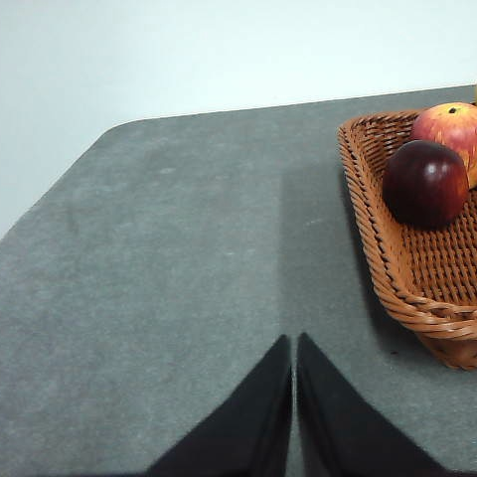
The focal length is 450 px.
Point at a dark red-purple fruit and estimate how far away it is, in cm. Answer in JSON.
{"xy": [424, 181], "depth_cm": 32.6}
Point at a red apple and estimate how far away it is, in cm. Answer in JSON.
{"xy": [460, 126], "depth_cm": 35.9}
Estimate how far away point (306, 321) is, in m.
0.298
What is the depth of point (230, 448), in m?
0.072
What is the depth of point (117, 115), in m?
0.702
